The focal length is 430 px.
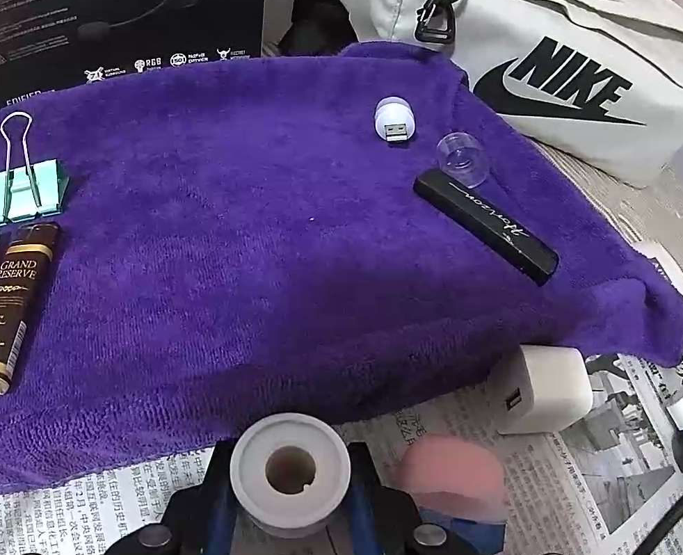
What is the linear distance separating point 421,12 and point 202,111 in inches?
6.01

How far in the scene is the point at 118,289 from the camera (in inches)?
5.75

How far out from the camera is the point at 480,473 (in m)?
0.110

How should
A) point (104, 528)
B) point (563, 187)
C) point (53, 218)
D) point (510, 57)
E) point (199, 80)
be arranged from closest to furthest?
point (104, 528) < point (53, 218) < point (563, 187) < point (199, 80) < point (510, 57)

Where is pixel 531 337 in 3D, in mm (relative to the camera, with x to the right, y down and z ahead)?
(64, 18, 132)

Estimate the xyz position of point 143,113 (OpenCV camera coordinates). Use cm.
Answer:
(-10.9, -9.9, 21.4)

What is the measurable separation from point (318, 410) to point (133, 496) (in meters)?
0.062

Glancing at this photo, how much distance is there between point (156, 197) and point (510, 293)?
165 millimetres

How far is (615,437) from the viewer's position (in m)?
0.145

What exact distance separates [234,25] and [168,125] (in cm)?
11.7

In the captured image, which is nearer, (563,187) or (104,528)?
(104,528)

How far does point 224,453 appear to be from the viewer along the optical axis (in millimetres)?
100

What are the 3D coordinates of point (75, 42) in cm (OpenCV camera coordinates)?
(-17.5, -17.6, 22.4)

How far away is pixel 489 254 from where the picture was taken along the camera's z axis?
7.59 inches

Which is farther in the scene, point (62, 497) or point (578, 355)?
point (578, 355)

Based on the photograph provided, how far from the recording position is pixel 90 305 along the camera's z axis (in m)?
0.139

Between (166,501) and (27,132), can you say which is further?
(27,132)

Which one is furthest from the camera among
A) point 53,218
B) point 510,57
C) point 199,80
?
point 510,57

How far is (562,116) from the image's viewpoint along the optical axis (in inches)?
10.93

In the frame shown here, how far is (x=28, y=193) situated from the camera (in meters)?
0.162

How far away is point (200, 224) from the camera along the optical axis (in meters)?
0.175

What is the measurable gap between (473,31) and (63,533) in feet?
1.105

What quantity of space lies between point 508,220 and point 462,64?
142 mm
